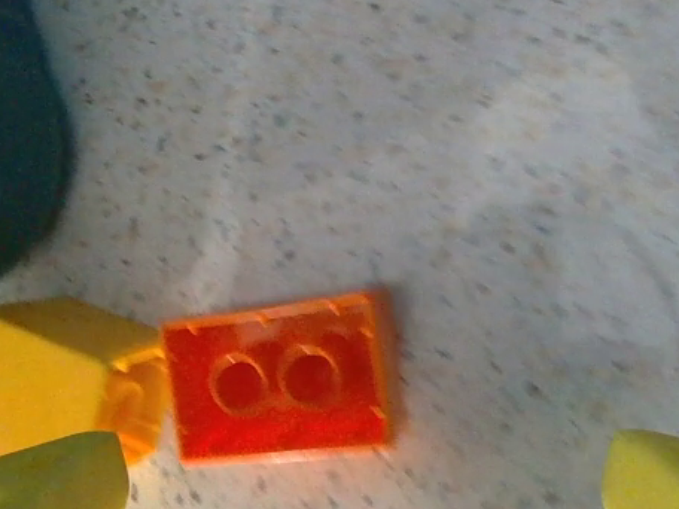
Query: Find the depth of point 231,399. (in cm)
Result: about 12.5cm
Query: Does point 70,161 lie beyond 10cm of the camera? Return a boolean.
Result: true
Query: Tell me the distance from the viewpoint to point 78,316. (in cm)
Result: about 14.7cm
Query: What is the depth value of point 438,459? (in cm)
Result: about 13.6cm
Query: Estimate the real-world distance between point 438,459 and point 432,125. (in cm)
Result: about 7.8cm
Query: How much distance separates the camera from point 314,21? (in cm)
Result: about 14.3cm
